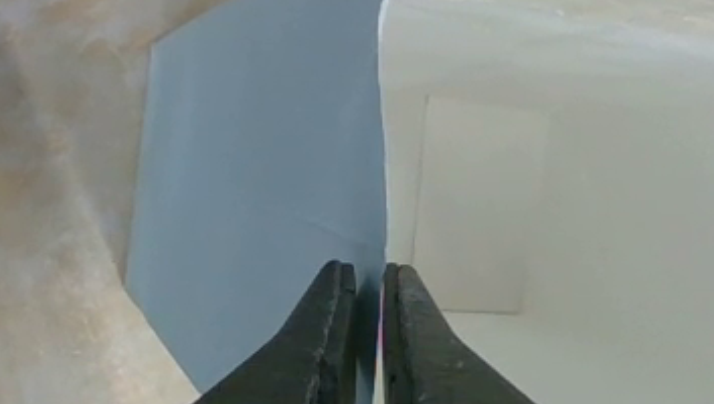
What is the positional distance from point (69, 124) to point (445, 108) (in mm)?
162

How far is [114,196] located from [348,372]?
0.312 m

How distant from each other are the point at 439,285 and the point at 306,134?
0.755 ft

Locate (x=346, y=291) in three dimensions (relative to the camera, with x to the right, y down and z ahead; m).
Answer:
(-0.001, 0.013, 0.126)

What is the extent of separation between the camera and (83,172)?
382 millimetres

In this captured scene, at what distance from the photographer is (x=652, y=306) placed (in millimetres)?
315

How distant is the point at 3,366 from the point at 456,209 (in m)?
0.207

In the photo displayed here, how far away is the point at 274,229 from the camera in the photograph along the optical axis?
183 mm

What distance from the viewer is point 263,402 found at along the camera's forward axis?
86 millimetres

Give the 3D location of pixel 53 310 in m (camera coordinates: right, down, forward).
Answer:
(-0.132, 0.047, 0.383)

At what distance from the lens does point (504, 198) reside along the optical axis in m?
0.382

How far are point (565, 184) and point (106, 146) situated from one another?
0.198 meters

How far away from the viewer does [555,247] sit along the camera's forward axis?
0.370 meters

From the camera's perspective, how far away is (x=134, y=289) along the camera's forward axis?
1.219 feet

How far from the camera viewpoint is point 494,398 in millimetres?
87

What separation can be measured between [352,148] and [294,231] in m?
0.029

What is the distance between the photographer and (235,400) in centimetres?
8.7

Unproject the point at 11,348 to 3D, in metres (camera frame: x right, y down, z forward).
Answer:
(-0.148, 0.063, 0.379)
